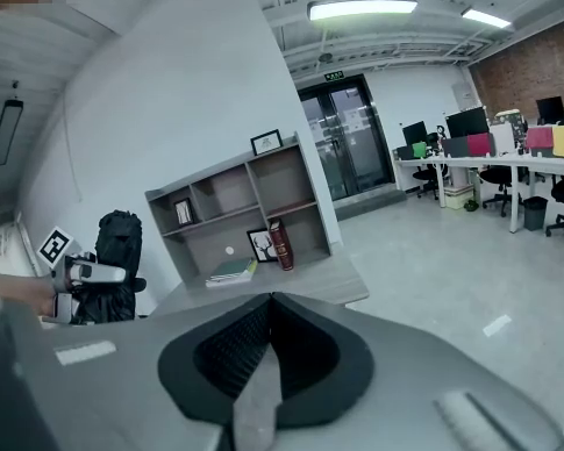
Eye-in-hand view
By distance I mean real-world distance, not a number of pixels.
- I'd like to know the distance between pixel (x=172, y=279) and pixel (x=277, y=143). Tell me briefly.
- Looks like 1.210 m.
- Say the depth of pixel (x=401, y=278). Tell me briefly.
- It's about 1.480 m away.
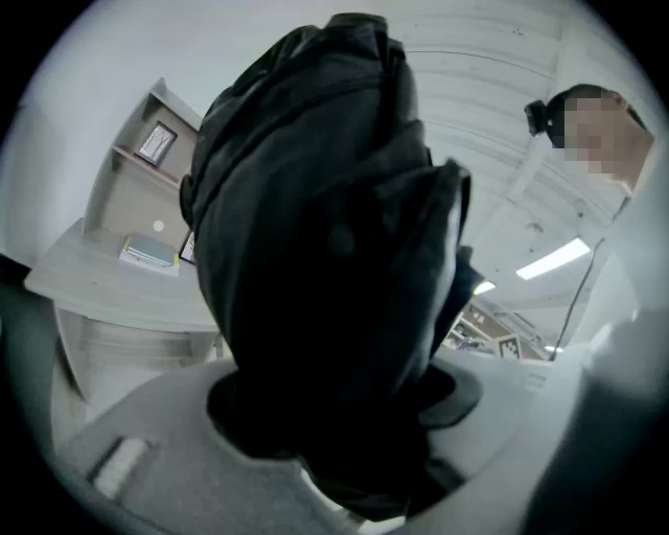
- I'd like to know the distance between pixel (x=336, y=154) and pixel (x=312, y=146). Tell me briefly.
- Looks like 0.014 m.
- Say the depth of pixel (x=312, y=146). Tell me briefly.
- It's about 0.075 m away.
